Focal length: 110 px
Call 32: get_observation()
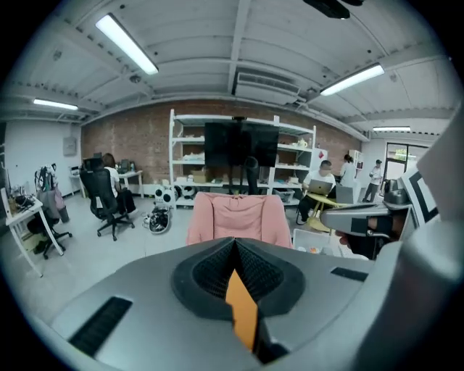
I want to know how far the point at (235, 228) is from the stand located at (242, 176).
About 1.3 metres apart.
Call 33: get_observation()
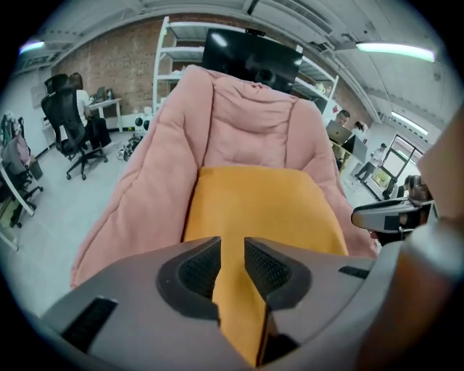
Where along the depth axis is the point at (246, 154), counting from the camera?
Depth: 0.4 metres.
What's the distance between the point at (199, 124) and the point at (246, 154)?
Best guess: 0.2 metres.
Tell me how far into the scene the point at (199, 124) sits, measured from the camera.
Roughly 0.3 metres.
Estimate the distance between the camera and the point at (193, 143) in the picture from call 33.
It's about 0.3 metres away.
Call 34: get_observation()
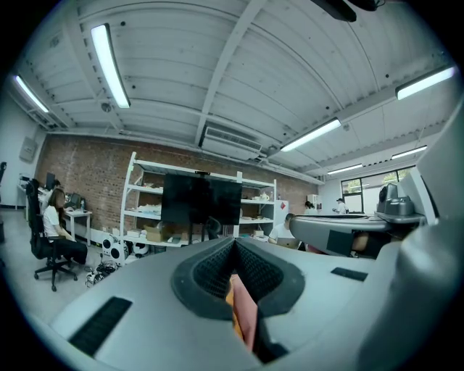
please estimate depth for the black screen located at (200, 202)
About 1.6 metres.
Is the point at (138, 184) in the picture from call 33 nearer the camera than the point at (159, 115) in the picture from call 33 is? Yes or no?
Yes.
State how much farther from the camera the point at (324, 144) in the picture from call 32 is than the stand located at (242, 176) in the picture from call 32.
0.8 metres, approximately.
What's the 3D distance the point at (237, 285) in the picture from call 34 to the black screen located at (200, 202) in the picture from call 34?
1.2 metres or so.
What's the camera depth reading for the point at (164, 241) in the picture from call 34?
1.4 metres, roughly.
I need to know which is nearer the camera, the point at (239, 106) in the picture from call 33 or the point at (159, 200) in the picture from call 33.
The point at (159, 200) in the picture from call 33 is closer.
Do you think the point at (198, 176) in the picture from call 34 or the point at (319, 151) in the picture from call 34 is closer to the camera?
Closer: the point at (198, 176) in the picture from call 34
